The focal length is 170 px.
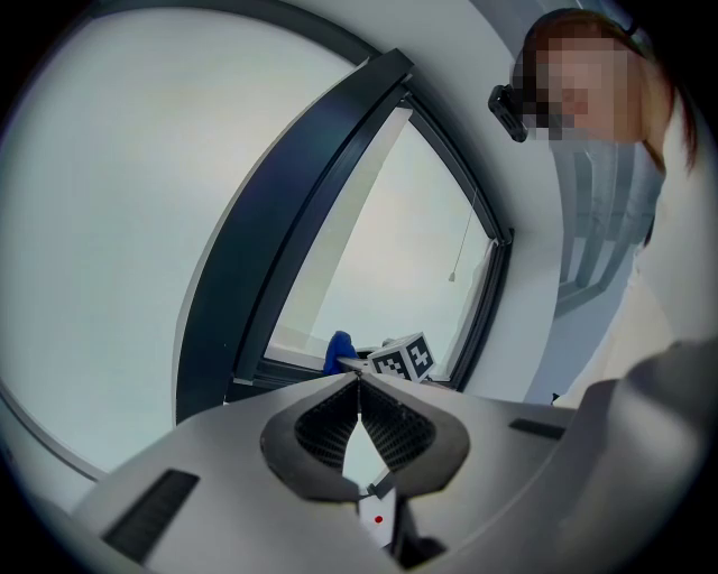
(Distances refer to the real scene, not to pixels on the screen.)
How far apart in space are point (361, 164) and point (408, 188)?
0.15 metres

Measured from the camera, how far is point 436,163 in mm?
459

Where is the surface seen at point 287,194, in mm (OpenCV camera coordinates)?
(-89, -123, 193)

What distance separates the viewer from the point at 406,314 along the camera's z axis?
493mm

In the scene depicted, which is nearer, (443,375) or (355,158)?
(355,158)

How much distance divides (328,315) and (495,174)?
31.56 inches

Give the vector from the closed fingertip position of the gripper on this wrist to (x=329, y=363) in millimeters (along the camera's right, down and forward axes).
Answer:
(-65, 105, 229)

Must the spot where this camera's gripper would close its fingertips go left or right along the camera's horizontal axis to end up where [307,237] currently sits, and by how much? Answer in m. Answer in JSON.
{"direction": "left", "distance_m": 0.080}

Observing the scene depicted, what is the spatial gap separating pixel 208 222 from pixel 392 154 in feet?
1.48

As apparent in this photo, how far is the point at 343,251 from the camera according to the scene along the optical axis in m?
0.36

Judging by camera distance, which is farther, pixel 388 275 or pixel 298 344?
pixel 388 275

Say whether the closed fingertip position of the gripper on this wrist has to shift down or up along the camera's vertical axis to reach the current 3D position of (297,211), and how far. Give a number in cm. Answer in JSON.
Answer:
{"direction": "up", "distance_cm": 15.6}

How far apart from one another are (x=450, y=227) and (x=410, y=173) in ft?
0.80

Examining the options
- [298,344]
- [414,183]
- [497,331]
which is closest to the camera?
[298,344]

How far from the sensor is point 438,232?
1.654 feet

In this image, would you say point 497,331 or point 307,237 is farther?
point 497,331

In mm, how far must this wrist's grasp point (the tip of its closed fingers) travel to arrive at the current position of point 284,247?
196

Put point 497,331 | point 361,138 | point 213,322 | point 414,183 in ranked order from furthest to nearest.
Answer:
point 497,331, point 414,183, point 361,138, point 213,322

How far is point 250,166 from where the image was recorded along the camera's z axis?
0.717 feet

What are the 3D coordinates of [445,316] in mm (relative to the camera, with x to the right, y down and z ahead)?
(350, 107, 613)

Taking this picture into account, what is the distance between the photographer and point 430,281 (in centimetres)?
52.3

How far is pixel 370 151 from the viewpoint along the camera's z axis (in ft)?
1.14

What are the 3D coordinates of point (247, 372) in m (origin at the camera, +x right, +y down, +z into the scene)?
(-0.172, 0.132, 0.224)

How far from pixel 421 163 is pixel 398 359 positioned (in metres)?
0.54

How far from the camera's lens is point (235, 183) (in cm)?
21.4

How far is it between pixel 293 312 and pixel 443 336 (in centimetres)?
59.2

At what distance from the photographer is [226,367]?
0.18 metres
